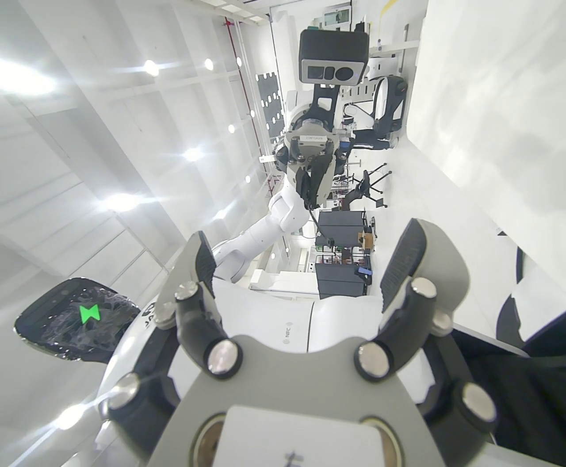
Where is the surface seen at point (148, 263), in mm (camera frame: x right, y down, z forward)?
(-3006, 901, 3901)

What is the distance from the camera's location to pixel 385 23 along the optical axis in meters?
3.123

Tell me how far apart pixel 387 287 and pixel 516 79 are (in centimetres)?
31.1

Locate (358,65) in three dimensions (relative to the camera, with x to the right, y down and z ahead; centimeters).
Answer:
(5.6, -14.5, 18.7)

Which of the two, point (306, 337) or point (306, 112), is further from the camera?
point (306, 337)

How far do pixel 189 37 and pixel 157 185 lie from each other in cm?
338.3

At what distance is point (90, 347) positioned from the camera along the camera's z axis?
1.464 ft

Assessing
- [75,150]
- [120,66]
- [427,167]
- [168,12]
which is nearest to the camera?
[427,167]

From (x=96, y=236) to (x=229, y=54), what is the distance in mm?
5496

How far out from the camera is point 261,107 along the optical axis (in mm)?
6327

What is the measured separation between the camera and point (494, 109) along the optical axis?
0.257 metres

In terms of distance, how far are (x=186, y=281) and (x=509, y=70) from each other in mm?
390

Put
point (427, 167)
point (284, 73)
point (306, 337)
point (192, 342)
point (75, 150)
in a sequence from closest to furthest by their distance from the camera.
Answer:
point (192, 342) → point (306, 337) → point (427, 167) → point (75, 150) → point (284, 73)

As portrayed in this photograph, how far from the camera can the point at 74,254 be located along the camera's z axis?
295.8cm

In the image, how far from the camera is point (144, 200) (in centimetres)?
381.8

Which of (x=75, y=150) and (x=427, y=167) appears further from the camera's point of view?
(x=75, y=150)

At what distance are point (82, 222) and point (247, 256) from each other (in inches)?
156.71

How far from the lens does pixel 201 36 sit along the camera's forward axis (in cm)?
460.4

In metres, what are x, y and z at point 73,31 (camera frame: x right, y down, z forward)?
(-3.223, -2.660, 2.749)

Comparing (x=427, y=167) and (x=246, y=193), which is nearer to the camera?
(x=427, y=167)

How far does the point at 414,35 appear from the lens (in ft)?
7.111

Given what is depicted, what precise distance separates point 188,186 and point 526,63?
5.154 m

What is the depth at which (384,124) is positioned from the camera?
8.508 ft
